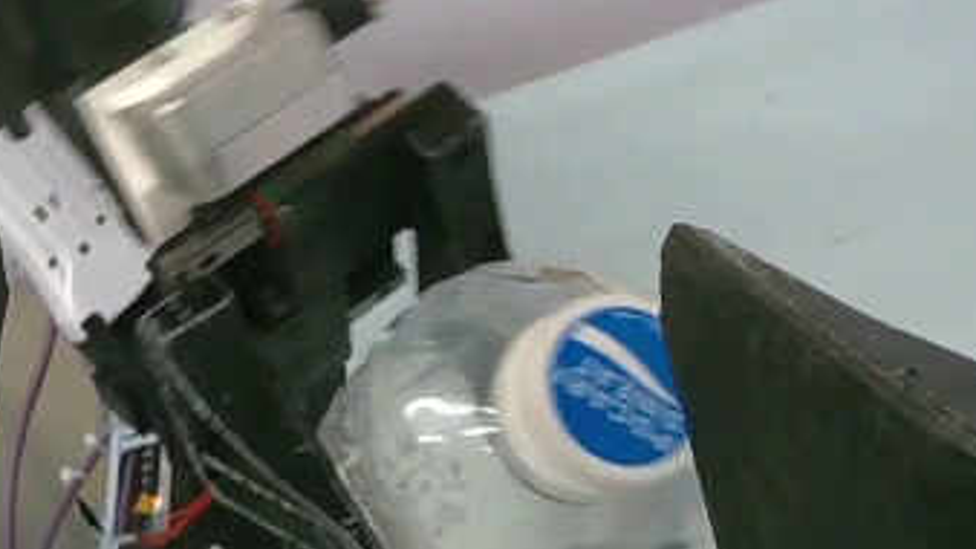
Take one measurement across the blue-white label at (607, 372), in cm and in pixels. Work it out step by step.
Actual size ≈ 2.6 cm
Opposite edges: (592, 313), (633, 467)
Size in the image = √((633 − 592)² + (467 − 313)²) = 159 px
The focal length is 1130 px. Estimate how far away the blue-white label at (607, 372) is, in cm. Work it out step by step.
Depth = focal length × actual size / size in the image = 1130 × 2.6 / 159 = 18.5 cm
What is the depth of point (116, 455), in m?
0.739
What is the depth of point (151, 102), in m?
0.249
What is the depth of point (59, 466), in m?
0.754
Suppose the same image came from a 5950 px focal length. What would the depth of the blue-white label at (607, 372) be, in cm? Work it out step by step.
Depth = focal length × actual size / size in the image = 5950 × 2.6 / 159 = 97.3 cm
